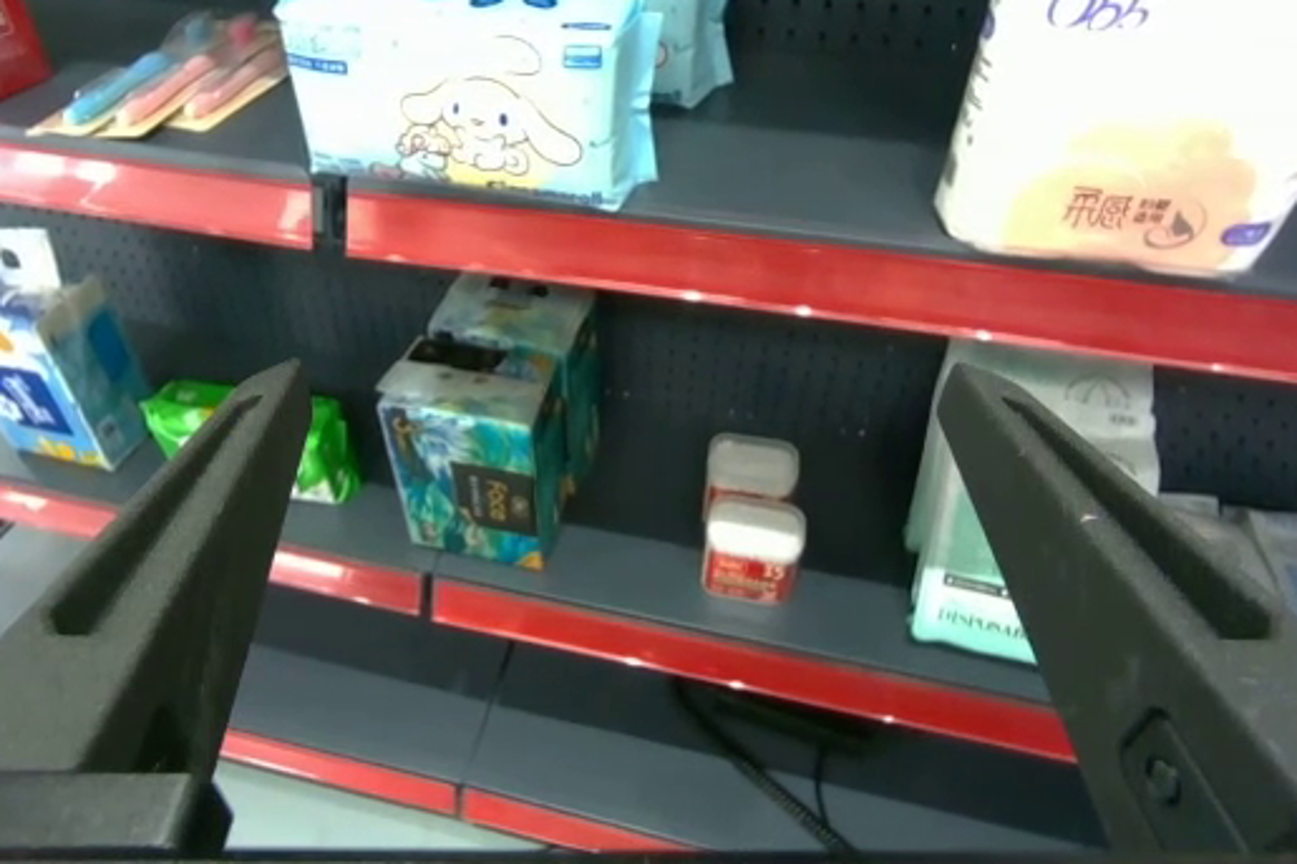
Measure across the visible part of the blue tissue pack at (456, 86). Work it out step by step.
Actual span ≈ 20.3 cm
Endpoints: (293, 75), (648, 100)
Apparent span = √((648 − 293)² + (100 − 75)²) = 356 px
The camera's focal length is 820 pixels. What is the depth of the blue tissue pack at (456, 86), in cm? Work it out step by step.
Distance = focal length × actual span / apparent span = 820 × 20.3 / 356 = 46.8 cm
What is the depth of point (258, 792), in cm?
109.1
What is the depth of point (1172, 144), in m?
0.386
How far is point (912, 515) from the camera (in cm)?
77.2
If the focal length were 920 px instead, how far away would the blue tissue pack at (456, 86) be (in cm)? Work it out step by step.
Distance = focal length × actual span / apparent span = 920 × 20.3 / 356 = 52.5 cm
